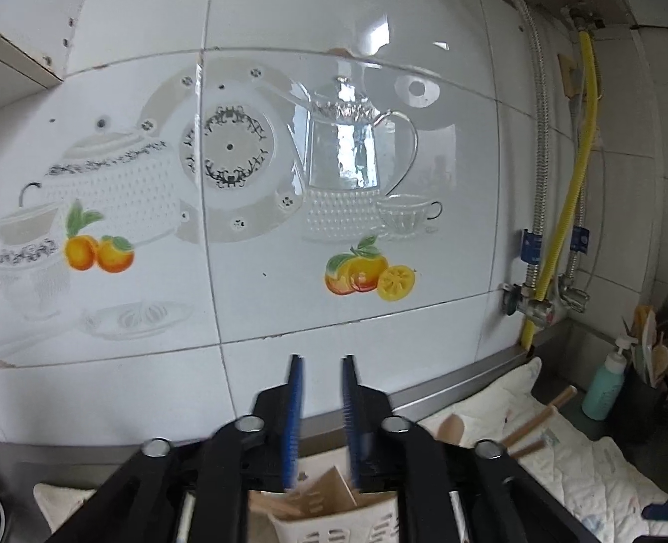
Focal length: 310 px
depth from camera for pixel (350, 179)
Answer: About 10.2 in
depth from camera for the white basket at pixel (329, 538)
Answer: About 7.0 in
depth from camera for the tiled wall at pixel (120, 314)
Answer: About 8.2 in
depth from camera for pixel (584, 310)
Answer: About 14.6 in
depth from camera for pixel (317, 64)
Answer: About 8.6 in
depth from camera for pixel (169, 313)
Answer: About 8.9 in
